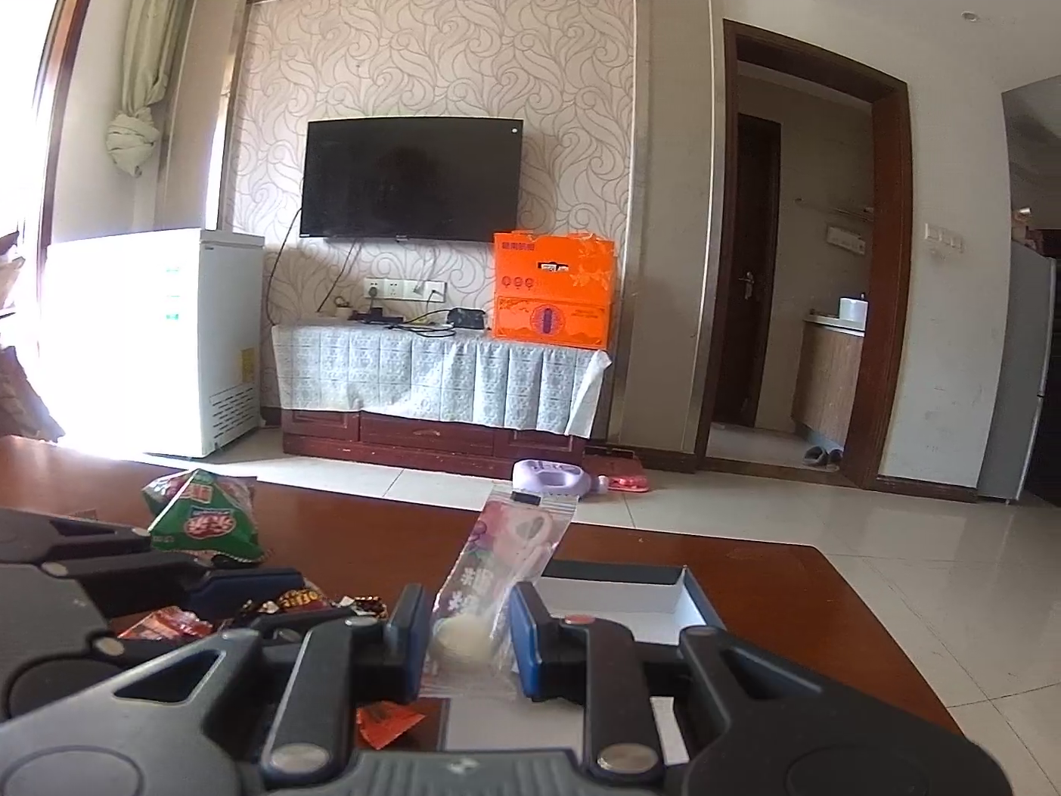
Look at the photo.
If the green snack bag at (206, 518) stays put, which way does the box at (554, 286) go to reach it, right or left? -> left
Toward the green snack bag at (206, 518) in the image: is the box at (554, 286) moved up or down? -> down
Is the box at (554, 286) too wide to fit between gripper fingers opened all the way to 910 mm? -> no
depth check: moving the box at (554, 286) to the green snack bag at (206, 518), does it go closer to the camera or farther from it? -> closer
